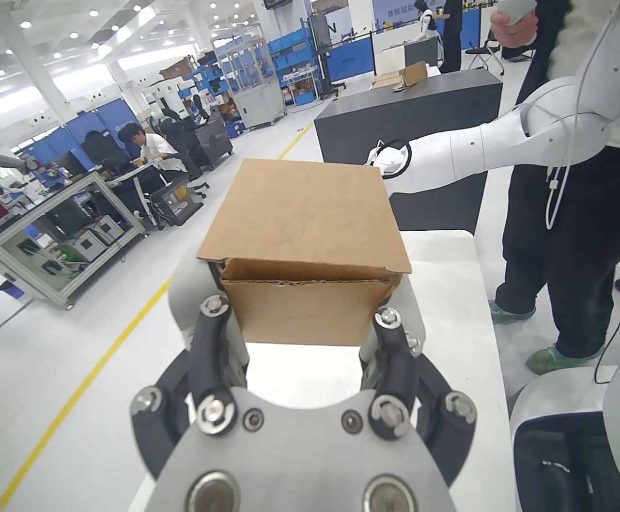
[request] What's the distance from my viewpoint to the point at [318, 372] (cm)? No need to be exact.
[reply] 47
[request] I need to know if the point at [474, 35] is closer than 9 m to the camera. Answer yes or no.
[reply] yes
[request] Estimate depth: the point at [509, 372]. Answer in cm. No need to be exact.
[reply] 87
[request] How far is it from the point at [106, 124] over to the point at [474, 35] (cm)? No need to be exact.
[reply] 754
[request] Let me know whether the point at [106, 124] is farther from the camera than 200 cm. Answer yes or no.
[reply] yes
